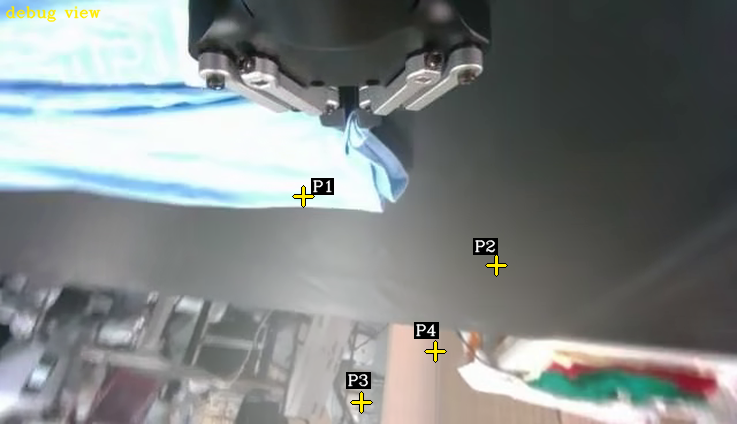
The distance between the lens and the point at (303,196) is 299 mm.
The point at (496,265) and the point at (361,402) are 5366 mm apart.
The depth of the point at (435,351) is 1851 mm.
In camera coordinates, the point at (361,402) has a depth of 5104 mm.
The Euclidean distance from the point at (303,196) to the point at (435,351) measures 1746 mm.
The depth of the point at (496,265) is 381 mm.
